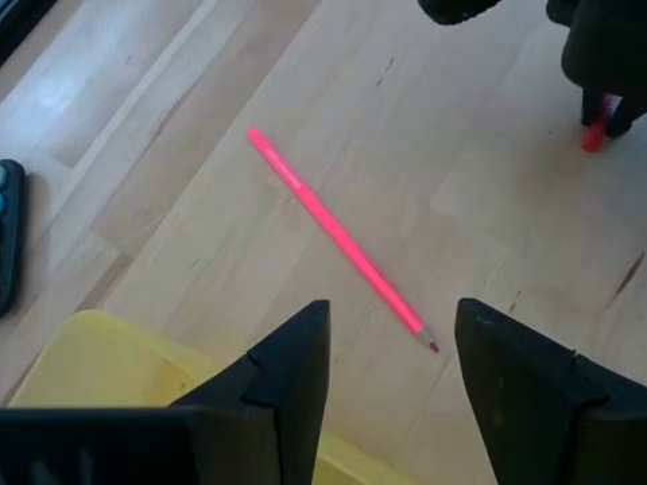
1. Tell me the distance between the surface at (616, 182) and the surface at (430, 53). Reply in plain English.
Best guess: 5.1 inches.
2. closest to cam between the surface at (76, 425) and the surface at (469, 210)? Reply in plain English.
It's the surface at (76, 425).
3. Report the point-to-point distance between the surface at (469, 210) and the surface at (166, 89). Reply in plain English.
Best guess: 8.8 inches.
